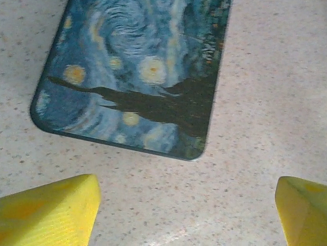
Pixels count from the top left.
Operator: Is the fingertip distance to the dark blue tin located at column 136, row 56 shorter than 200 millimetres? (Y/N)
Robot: Y
